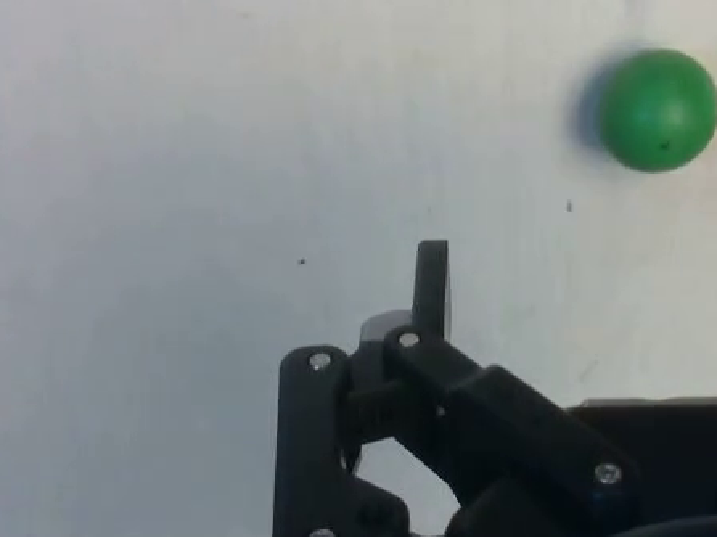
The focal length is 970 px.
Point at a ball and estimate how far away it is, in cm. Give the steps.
Pixel: (659, 111)
Edge pixels: (659, 50), (659, 169)
Apparent size = 169 − 50 = 119 px
Physical size ≈ 4.1 cm
Distance from the camera = focal length × physical size ÷ apparent size = 970 × 4.1 ÷ 119 = 33.4 cm
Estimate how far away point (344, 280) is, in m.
0.423
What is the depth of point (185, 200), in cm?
39.8
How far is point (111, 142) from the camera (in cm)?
38.2
